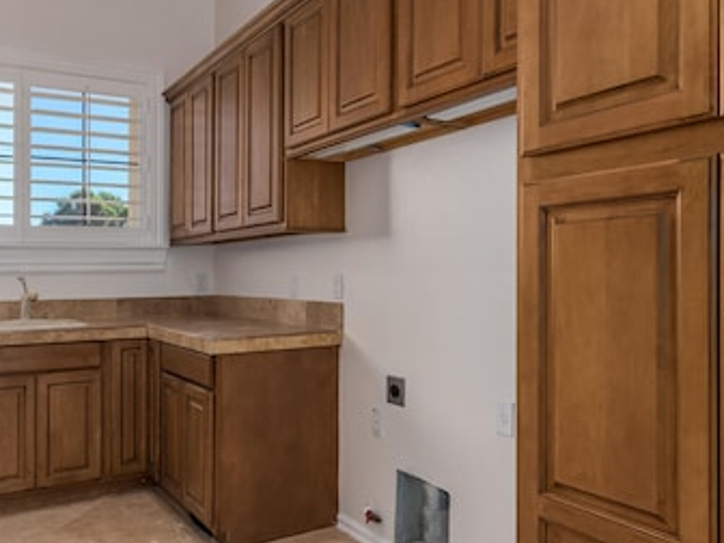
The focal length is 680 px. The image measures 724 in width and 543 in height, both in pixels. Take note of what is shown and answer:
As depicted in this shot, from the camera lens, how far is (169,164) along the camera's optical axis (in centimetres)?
432

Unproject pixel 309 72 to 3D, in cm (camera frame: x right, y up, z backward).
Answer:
(-23, 83, -286)

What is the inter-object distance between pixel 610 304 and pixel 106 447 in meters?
3.01

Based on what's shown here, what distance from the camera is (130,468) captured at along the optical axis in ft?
11.8

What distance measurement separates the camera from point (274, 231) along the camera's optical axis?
315 cm

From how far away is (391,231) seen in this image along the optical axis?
9.63 ft

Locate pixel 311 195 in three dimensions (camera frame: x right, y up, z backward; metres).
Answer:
(-0.24, 0.35, -3.11)

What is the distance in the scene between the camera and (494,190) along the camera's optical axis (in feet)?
7.97

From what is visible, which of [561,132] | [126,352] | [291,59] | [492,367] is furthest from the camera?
[126,352]

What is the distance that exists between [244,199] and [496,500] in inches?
71.4

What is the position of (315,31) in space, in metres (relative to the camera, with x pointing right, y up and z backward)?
(-0.20, 0.99, -2.82)

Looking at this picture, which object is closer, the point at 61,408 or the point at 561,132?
the point at 561,132

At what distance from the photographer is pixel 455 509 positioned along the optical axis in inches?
103

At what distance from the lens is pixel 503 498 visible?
240cm

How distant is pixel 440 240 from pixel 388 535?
1.29 metres

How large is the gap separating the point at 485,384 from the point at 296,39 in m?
1.65

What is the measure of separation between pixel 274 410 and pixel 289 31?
1.69 metres

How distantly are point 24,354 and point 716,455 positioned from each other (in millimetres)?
3082

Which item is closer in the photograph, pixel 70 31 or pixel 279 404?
pixel 279 404

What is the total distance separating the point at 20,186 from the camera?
3.84m

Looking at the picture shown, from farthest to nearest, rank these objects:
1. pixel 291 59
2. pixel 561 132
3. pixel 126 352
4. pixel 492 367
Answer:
pixel 126 352
pixel 291 59
pixel 492 367
pixel 561 132

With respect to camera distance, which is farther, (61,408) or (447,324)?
(61,408)

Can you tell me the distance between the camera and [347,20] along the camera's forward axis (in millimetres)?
2622
